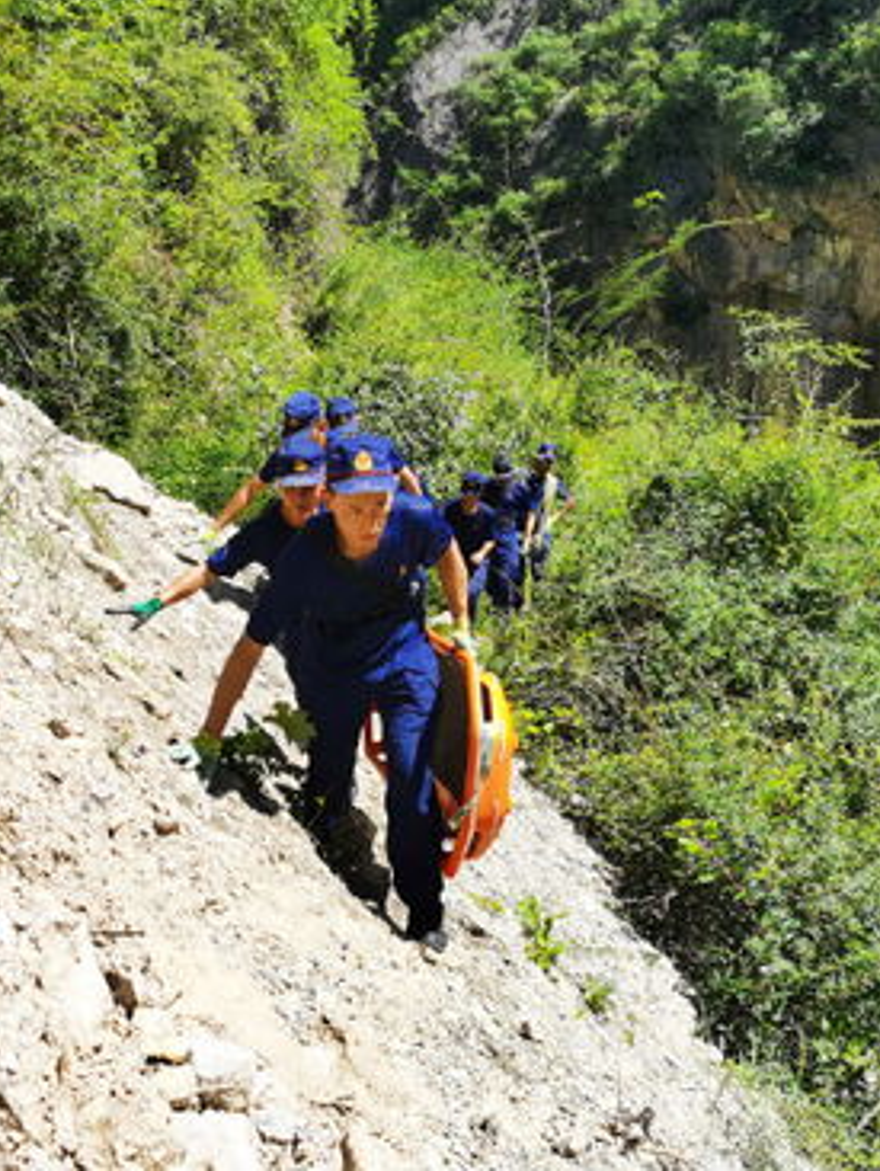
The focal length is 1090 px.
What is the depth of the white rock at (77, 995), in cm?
206.4
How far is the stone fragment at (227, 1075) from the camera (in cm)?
210.7
